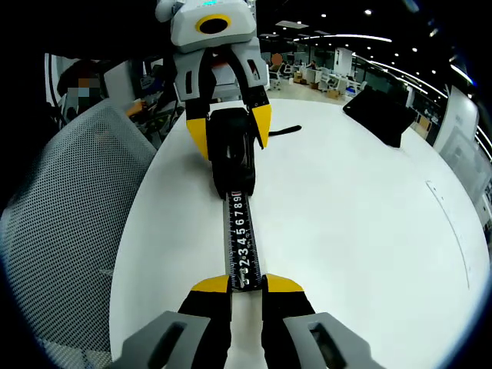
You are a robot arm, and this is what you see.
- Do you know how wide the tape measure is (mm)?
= 22
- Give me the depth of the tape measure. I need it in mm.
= 114
